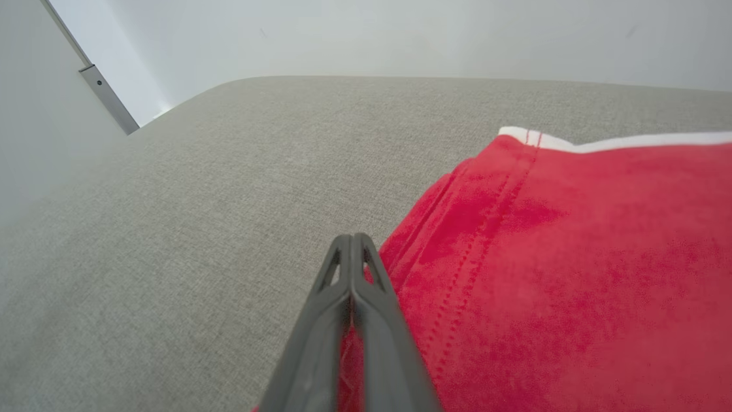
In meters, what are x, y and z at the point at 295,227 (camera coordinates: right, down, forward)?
(-0.041, 0.013, 0.187)

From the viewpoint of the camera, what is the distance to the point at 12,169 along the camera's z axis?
0.711 metres

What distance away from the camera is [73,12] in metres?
0.762

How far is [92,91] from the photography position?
830mm

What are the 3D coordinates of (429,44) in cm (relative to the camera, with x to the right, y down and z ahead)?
(9.2, -23.6, 49.0)

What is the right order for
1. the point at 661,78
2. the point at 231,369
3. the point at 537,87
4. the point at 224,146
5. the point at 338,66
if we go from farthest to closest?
the point at 338,66 > the point at 661,78 > the point at 224,146 > the point at 537,87 > the point at 231,369

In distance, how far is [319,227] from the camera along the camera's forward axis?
0.180 metres

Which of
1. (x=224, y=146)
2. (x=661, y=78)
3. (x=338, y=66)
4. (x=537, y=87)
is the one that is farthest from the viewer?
(x=338, y=66)

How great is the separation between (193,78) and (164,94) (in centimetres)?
20.2

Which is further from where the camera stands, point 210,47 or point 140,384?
point 210,47

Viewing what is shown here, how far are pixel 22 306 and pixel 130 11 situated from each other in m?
0.873

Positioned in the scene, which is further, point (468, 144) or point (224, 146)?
point (224, 146)

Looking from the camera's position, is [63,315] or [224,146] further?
[224,146]

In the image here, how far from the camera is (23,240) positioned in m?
0.302

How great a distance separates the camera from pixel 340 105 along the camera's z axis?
310 millimetres

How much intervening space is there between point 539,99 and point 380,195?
0.455ft

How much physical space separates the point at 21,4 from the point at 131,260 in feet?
2.935

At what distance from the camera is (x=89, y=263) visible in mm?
231

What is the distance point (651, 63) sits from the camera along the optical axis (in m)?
0.368

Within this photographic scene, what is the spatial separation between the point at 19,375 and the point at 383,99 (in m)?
0.321

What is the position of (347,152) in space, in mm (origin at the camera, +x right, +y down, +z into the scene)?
(-13, -38, 234)

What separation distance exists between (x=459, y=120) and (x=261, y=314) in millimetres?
180

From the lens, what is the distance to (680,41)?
34.4 cm
